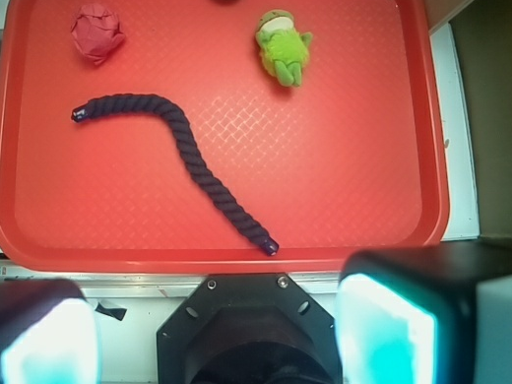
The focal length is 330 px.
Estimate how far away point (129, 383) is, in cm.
27.9
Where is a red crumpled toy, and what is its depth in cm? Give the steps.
Position in the image: (96, 33)
Endpoints: (77, 50), (113, 13)
Apparent size = √((113 − 77)² + (50 − 13)²) = 52 px
True size ≈ 4.6 cm
Distance = focal length × true size / apparent size = 330 × 4.6 / 52 = 29.2 cm
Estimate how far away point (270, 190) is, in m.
0.297
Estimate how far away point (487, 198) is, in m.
0.301
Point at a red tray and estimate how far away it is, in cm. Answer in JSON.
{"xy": [363, 172], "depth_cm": 30.1}
